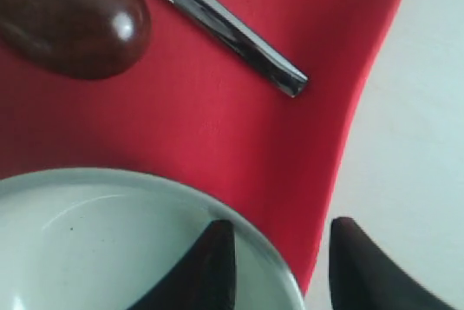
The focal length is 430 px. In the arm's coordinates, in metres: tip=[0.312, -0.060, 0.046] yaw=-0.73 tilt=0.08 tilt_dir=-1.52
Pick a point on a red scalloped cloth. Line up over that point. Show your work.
Red scalloped cloth: at (217, 132)
Going straight down, the gripper lands at: (271, 162)
Gap right in the picture ≈ -0.021 m
Gap up in the picture ≈ 0.012 m
Picture right, in the arm's axes = (cos(yaw), sin(yaw)) = (cos(-0.73), sin(-0.73)) = (0.745, -0.667)
Picture up, in the arm's axes = (-sin(yaw), cos(yaw)) = (0.667, 0.745)
Move = gap right × picture right + gap up × picture up = -0.021 × (0.745, -0.667) + 0.012 × (0.667, 0.745) = (-0.008, 0.023) m
New position = tip + move = (0.312, -0.060) + (-0.008, 0.023) = (0.304, -0.037) m
Distance to move = √((-0.008)² + 0.023²) = 0.024 m
Already lined up (within 0.02 m)? 0.024 ≥ 0.02, so no
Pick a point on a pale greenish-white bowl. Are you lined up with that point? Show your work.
Pale greenish-white bowl: at (104, 270)
Going straight down, the gripper lands at: (271, 162)
Gap right in the picture ≈ -0.064 m
Gap up in the picture ≈ -0.038 m
Picture right, in the arm's axes = (cos(yaw), sin(yaw)) = (cos(-0.73), sin(-0.73)) = (0.745, -0.667)
Picture up, in the arm's axes = (-sin(yaw), cos(yaw)) = (0.667, 0.745)
Move = gap right × picture right + gap up × picture up = -0.064 × (0.745, -0.667) + (-0.038) × (0.667, 0.745) = (-0.073, 0.014) m
New position = tip + move = (0.312, -0.060) + (-0.073, 0.014) = (0.239, -0.046) m
Distance to move = √((-0.073)² + 0.014²) = 0.074 m
Lined up (within 0.02 m)? 0.074 ≥ 0.02, so no
